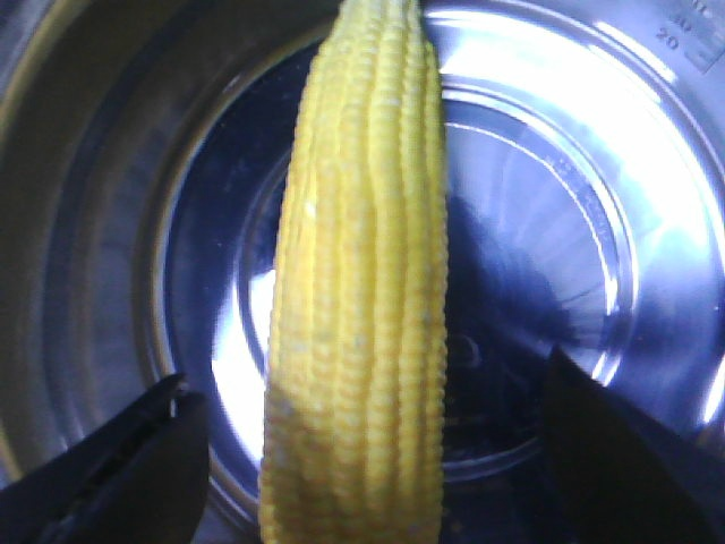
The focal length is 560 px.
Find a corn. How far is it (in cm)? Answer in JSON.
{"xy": [354, 475], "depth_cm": 11.5}
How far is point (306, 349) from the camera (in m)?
0.120
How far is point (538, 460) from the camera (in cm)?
16.3
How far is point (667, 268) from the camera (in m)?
0.162
